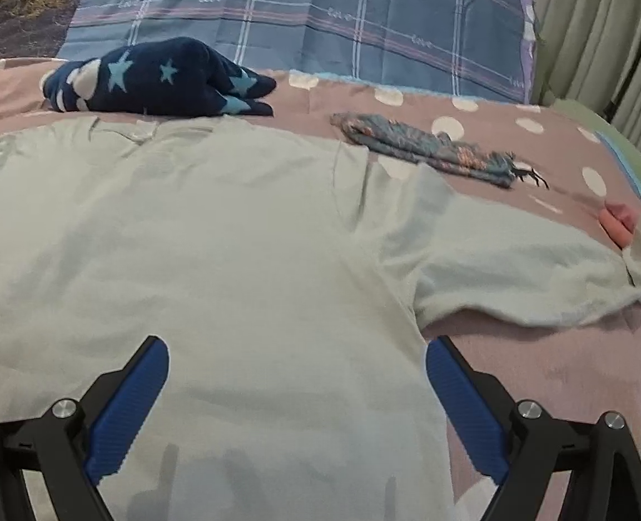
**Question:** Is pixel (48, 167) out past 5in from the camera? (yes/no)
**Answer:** yes

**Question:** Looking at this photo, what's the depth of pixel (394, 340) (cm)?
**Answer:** about 18.6cm

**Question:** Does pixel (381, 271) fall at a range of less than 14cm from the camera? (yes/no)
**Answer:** no

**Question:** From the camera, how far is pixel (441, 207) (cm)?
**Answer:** about 28.6cm

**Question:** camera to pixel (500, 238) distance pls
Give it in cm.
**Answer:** about 27.1cm

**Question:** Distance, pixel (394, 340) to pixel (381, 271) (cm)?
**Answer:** about 5.0cm

